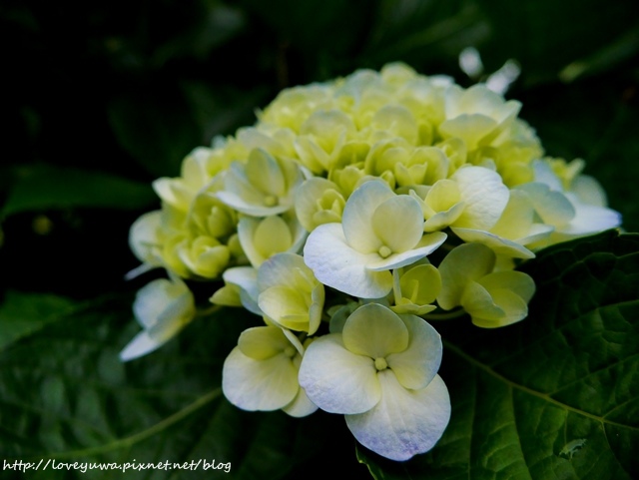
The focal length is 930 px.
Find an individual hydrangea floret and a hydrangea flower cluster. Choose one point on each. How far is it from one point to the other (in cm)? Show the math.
Individual hydrangea floret: pixel (381, 381), depth ≈ 20.3 cm
Hydrangea flower cluster: pixel (360, 243), depth ≈ 20.7 cm
Difference in the image plane ≈ 3.0 cm
Depth difference = 20.7 - 20.3 = 0.4 cm
Straight-line distance = √(difference in the image plane² + depth difference²) = √(3.0² + 0.4²) = 3.0 cm
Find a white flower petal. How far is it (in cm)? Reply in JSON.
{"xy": [403, 419], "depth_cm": 19.7}
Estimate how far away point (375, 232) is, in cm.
20.6
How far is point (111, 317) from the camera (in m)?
0.283
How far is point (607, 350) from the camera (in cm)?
20.7
